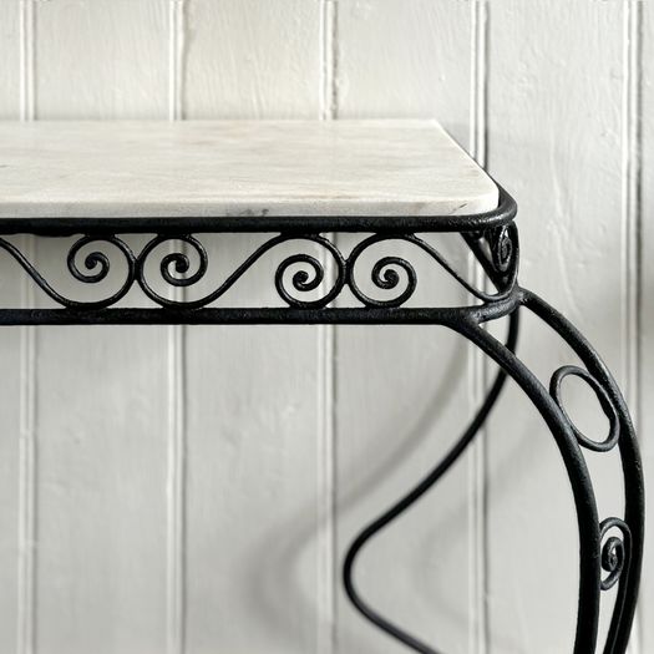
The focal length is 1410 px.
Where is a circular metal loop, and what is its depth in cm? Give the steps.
Location: (602, 402)
Endpoints: (563, 366), (612, 449)
Size in pixels = √((612 - 563)² + (449 - 366)²) = 96 px
Actual size ≈ 7.4 cm
Depth = focal length × actual size / size in pixels = 1410 × 7.4 / 96 = 108.7 cm
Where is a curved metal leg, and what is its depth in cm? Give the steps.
Location: (578, 475)
Endpoints: (538, 298), (573, 652)
Size in pixels = √((573 - 538)² + (652 - 298)²) = 356 px
Actual size ≈ 27.7 cm
Depth = focal length × actual size / size in pixels = 1410 × 27.7 / 356 = 109.7 cm
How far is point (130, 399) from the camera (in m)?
1.45
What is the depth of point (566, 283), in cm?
143.0
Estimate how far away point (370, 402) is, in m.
1.45
